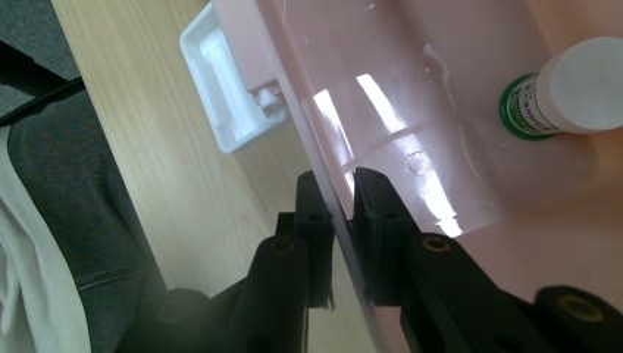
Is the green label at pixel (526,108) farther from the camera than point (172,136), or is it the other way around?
I'd go with point (172,136).

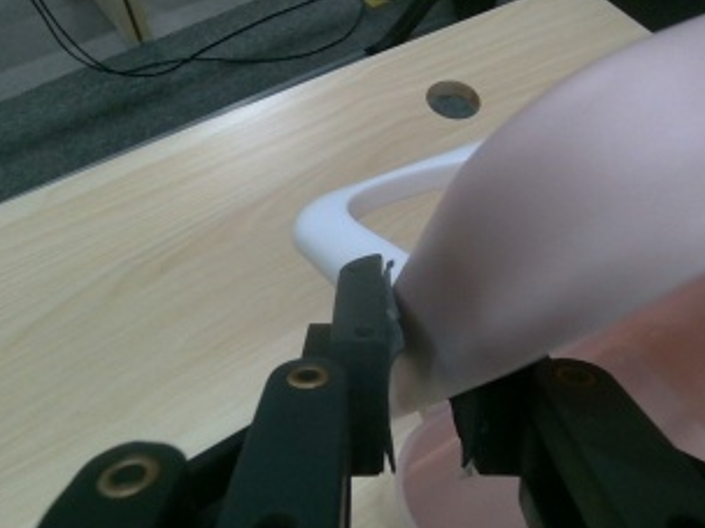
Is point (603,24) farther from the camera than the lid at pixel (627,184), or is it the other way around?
I'd go with point (603,24).

